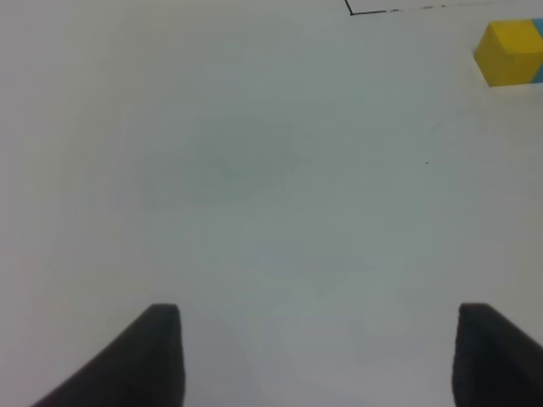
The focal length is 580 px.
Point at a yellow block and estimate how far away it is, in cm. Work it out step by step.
Location: (511, 53)
Opposite edges: (510, 21), (513, 84)
Span in pixels = √((513 - 510)² + (84 - 21)²) = 63 px
Actual span ≈ 5.1 cm
Distance = focal length × actual span / span in pixels = 580 × 5.1 / 63 = 47.0 cm
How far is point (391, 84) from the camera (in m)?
0.476
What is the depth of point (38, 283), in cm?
35.5
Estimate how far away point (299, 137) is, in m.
0.437
